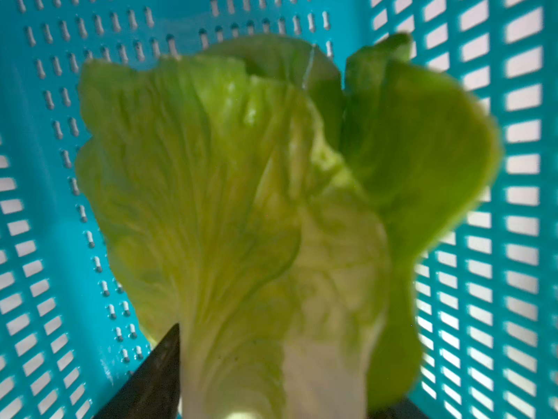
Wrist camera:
Question: How much more must the gripper move forward for its fingers to be level with the teal basket at pixel column 11, row 57?
Answer: Around 9.7 cm forward.

Question: In the picture from the camera on the wrist, what's the up/down difference between the teal basket at pixel column 11, row 57 and the gripper's direction line?
Answer: Move 9.9 cm up.

Question: How far should the hand move laterally to line up with the teal basket at pixel column 11, row 57?
Answer: It's 14.2 cm to the left.

